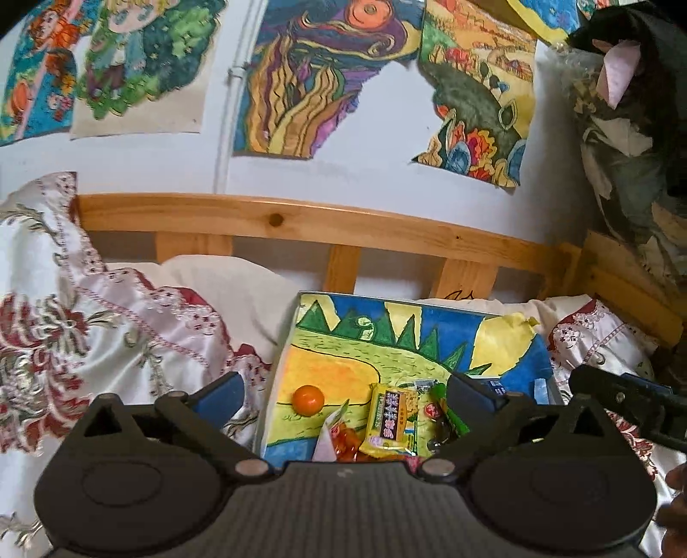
Q: For this image, determine the depth of the yellow snack packet @ column 390, row 419.
A. 0.31 metres B. 0.79 metres C. 0.49 metres
A: A
Q: Is the colourful dinosaur drawing @ column 344, row 344 less than 1 metre from the camera?
A. No B. Yes
A: B
Q: Which object has the greater depth, the wooden bed rail @ column 301, row 223 or the red-and-green wrapper @ column 438, row 414?
A. the wooden bed rail B. the red-and-green wrapper
A: A
Q: Tell me the distance from the camera to the spot at column 118, row 481.
A. 0.07 metres B. 0.04 metres C. 0.03 metres D. 0.02 metres
A: B
Q: Which is nearest the camera out of the orange ball @ column 308, row 399 and the spot at column 537, row 167?
A. the orange ball @ column 308, row 399 B. the spot at column 537, row 167
A: A
Q: How far back from the lens is the spot at column 232, row 334?
A. 0.86 metres B. 0.40 metres
A: B
Q: Length of the straight line joining the colourful dinosaur drawing @ column 344, row 344 and the yellow snack packet @ column 390, row 419?
A. 0.05 metres B. 0.23 metres C. 0.08 metres D. 0.14 metres
A: D
